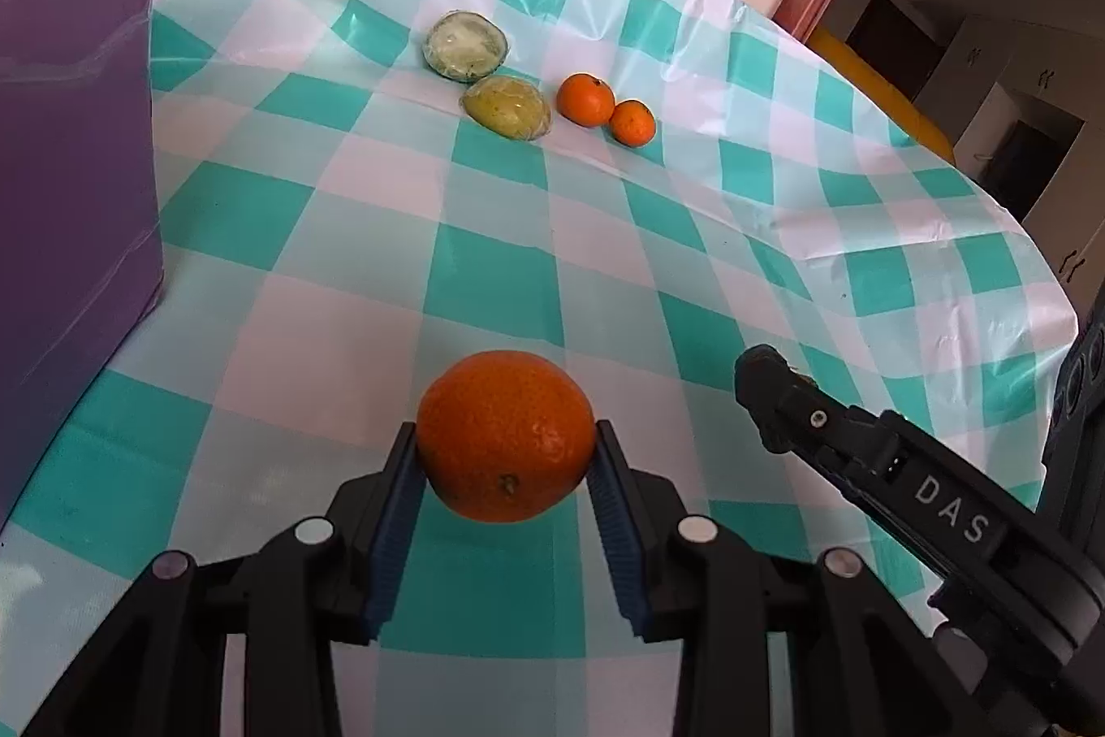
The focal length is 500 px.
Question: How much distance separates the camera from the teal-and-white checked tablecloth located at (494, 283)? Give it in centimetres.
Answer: Roughly 20.7 cm from the viewpoint.

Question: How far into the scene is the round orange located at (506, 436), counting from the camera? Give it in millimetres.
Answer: The camera is 105 mm from the round orange located at (506, 436).

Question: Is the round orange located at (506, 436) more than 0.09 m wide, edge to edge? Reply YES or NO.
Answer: NO

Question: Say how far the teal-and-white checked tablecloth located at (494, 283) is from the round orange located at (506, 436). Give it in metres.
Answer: Just about 0.109 m.

